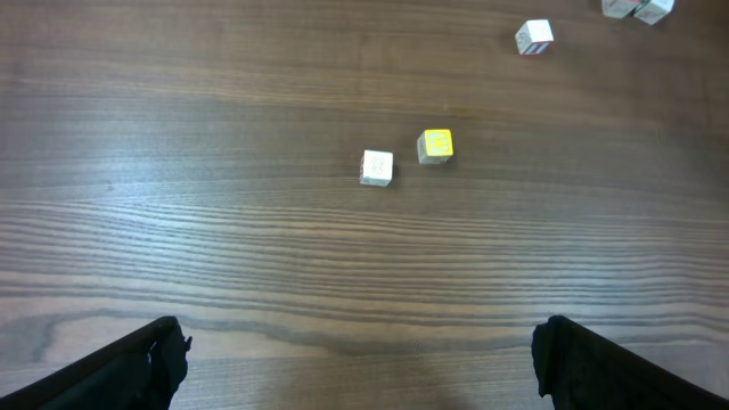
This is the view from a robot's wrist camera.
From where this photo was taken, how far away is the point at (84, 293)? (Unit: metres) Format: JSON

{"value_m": 0.352}

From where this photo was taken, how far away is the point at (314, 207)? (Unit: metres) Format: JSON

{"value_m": 0.398}

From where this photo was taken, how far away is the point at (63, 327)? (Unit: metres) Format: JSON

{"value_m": 0.344}

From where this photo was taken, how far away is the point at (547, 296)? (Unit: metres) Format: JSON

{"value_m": 0.411}

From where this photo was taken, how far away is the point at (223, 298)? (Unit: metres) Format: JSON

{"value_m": 0.367}

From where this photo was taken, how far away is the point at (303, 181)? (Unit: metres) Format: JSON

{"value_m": 0.402}

